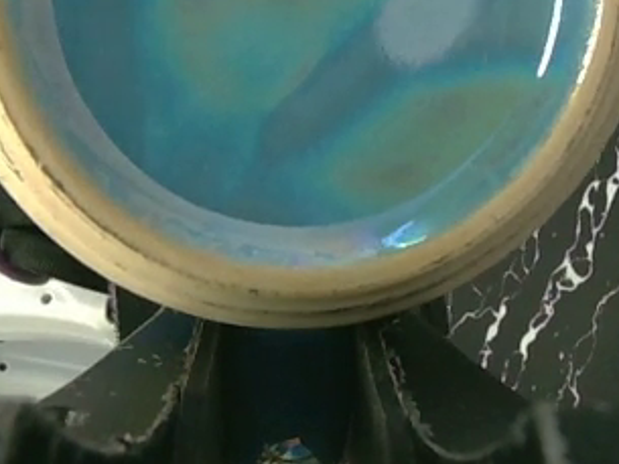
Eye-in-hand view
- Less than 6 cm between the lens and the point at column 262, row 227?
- no
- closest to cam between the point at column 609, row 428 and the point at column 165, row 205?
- the point at column 609, row 428
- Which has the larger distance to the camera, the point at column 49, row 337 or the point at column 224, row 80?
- the point at column 49, row 337
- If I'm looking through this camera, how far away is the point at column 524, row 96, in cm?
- 9.1 cm
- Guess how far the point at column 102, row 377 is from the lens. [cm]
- 8.8 cm
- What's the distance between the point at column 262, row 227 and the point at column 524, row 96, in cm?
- 3.4 cm
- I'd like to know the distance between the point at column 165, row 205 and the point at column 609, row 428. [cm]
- 6.6 cm
